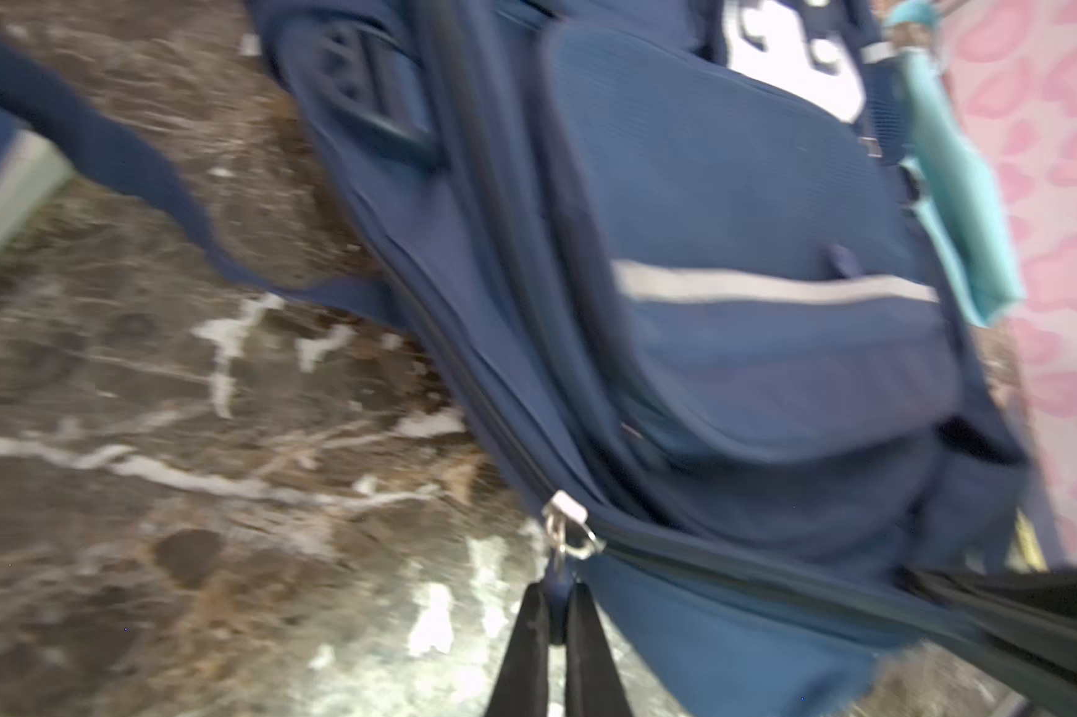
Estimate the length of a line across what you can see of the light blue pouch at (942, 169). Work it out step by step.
True size ≈ 21.3 cm
Edge pixels: (898, 75), (1009, 309)
Size in pixels = √((1009 − 898)² + (309 − 75)²) = 259 px
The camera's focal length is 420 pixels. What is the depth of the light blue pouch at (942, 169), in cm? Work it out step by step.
Distance from the camera = focal length × true size / size in pixels = 420 × 21.3 / 259 = 34.5 cm
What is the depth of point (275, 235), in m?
0.15
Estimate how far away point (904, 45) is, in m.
0.34
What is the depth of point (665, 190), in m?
0.13
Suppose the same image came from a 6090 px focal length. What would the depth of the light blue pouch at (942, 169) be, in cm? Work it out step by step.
Distance from the camera = focal length × true size / size in pixels = 6090 × 21.3 / 259 = 500.8 cm
